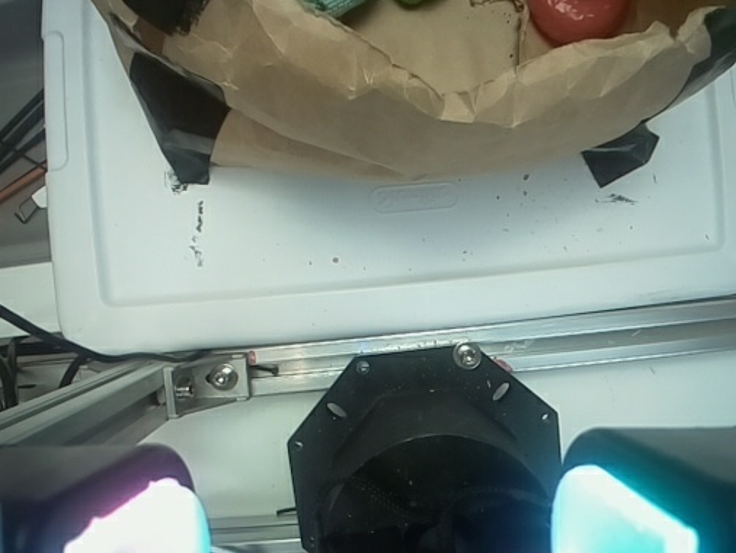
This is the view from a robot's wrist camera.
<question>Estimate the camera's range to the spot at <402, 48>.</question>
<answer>0.268 m</answer>
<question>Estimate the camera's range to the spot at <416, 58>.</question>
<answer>0.268 m</answer>
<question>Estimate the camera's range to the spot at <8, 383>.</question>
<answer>0.267 m</answer>
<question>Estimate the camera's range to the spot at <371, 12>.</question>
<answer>0.270 m</answer>
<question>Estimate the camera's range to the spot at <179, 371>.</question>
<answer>0.258 m</answer>
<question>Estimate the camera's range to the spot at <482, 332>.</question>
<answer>0.269 m</answer>
